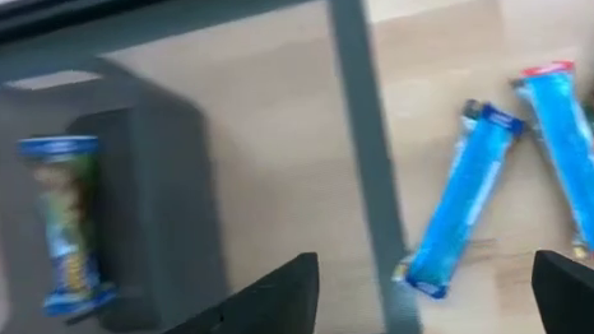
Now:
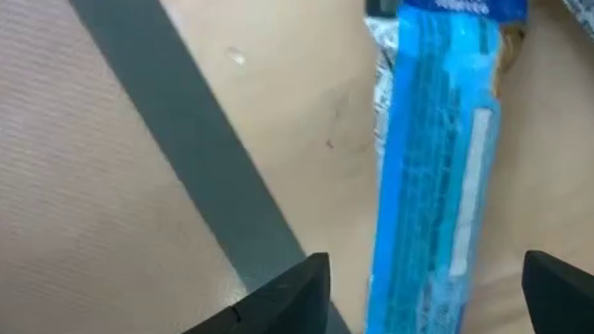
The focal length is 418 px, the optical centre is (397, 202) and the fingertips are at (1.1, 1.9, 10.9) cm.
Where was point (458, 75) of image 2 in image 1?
[491, 146]
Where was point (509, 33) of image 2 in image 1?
[514, 138]
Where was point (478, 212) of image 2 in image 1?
[484, 201]
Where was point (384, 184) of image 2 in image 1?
[453, 176]
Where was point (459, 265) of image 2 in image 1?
[471, 220]
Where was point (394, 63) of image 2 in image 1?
[470, 135]
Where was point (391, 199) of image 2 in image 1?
[454, 183]
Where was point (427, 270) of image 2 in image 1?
[458, 218]
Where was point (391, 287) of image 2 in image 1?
[443, 219]
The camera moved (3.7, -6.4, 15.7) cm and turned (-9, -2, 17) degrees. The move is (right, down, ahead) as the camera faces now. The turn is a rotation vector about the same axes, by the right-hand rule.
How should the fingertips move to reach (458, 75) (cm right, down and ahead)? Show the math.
Match in image 1: (491, 146)
Lens distortion: small
With the camera's turn undone = (491, 146) rotated by (9, 2, -17) degrees = (479, 48)
Parallax in y = 48 - 75 = -27 px
Pixels from centre = 48 - 202 = -154 px
Depth = (focal length * move down - pixels from centre * move ahead) / parallax = (418 * (-6.4) - (-154) * 15.7) / (-27) = (-2675.2 - (-2417.8)) / (-27) = -257.4 / (-27) = 9.5 cm
Right of the camera = (x - centre x) * depth / focal length = (458 - 397) * 9.5 / 418 = 1.4 cm
Down from the camera = (y - centre y) * depth / focal length = (75 - 202) * 9.5 / 418 = -2.9 cm
Offset = (right, down, depth) - fingertips = (1.4, -2.9, 9.5) - (1.1, 1.9, 10.9) = (0.3, -4.8, -1.4) cm
Between the fingers? no
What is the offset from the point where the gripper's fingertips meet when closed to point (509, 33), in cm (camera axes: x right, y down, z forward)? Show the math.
Match in image 1: (514, 138)
Lens distortion: small
With the camera's turn undone = (514, 138) rotated by (9, 2, -17) degrees = (500, 33)
Parallax in x = 500 - 509 = -9 px, too small to triangulate
Depth ~ 10.4 cm
Right of the camera = (x - centre x) * depth / focal length = (509 - 397) * 10.4 / 418 = 2.8 cm
Down from the camera = (y - centre y) * depth / focal length = (33 - 202) * 10.4 / 418 = -4.2 cm
Offset = (right, down, depth) - fingertips = (2.8, -4.2, 10.4) - (1.1, 1.9, 10.9) = (1.7, -6.1, -0.5) cm
Between the fingers? no
